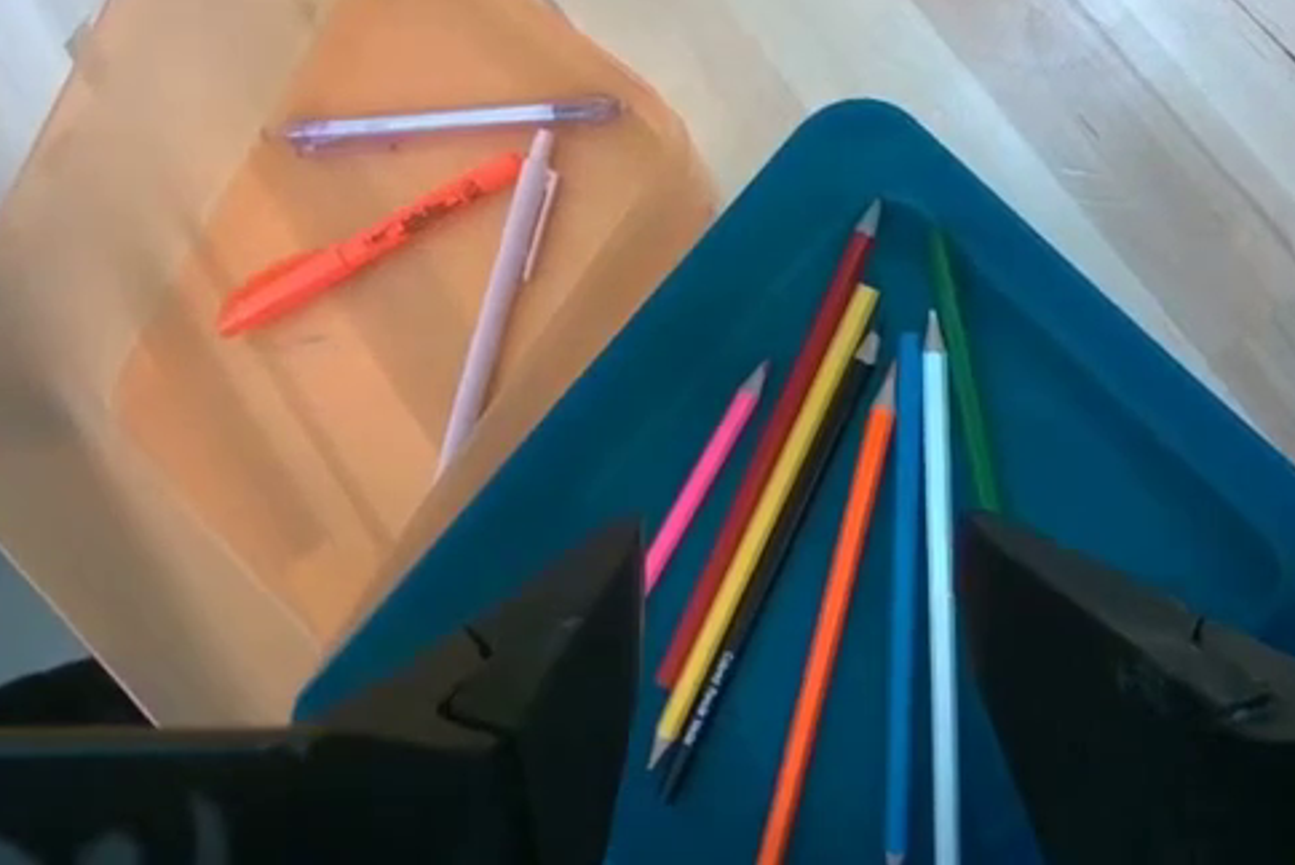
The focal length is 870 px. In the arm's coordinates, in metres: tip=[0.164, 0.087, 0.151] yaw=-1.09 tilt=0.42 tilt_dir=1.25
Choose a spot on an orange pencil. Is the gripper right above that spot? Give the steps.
Orange pencil: pixel (878, 432)
Where the gripper would land: (907, 424)
Offset right in the image ≈ -0.008 m
Offset up in the image ≈ -0.003 m
Image right, in the arm's axes = (cos(yaw), sin(yaw)) = (cos(-1.09), sin(-1.09)) = (0.462, -0.887)
Image up, in the arm's axes = (-sin(yaw), cos(yaw)) = (0.887, 0.462)
Move = offset right × image right + offset up × image up = -0.008 × (0.462, -0.887) + (-0.003) × (0.887, 0.462) = (-0.006, 0.006) m
New position = tip + move = (0.164, 0.087) + (-0.006, 0.006) = (0.158, 0.093) m
Distance to move = √((-0.006)² + 0.006²) = 0.008 m
Lined up (within 0.02 m)? 0.008 < 0.02, so yes
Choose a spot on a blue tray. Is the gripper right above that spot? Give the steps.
Blue tray: pixel (1138, 472)
Where the gripper would land: (907, 424)
Offset right in the image ≈ 0.066 m
Offset up in the image ≈ -0.013 m
Image right, in the arm's axes = (cos(yaw), sin(yaw)) = (cos(-1.09), sin(-1.09)) = (0.462, -0.887)
Image up, in the arm's axes = (-sin(yaw), cos(yaw)) = (0.887, 0.462)
Move = offset right × image right + offset up × image up = 0.066 × (0.462, -0.887) + (-0.013) × (0.887, 0.462) = (0.019, -0.065) m
New position = tip + move = (0.164, 0.087) + (0.019, -0.065) = (0.183, 0.022) m
Distance to move = √(0.019² + (-0.065)²) = 0.068 m
Lined up (within 0.02 m)? 0.068 ≥ 0.02, so no
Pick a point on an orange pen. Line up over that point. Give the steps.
Orange pen: pixel (295, 279)
Where the gripper would land: (907, 424)
Offset right in the image ≈ -0.226 m
Offset up in the image ≈ 0.048 m
Image right, in the arm's axes = (cos(yaw), sin(yaw)) = (cos(-1.09), sin(-1.09)) = (0.462, -0.887)
Image up, in the arm's axes = (-sin(yaw), cos(yaw)) = (0.887, 0.462)
Move = offset right × image right + offset up × image up = -0.226 × (0.462, -0.887) + 0.048 × (0.887, 0.462) = (-0.062, 0.223) m
New position = tip + move = (0.164, 0.087) + (-0.062, 0.223) = (0.102, 0.310) m
Distance to move = √((-0.062)² + 0.223²) = 0.231 m
Lined up before the move (within 0.02 m)? 0.231 ≥ 0.02, so no
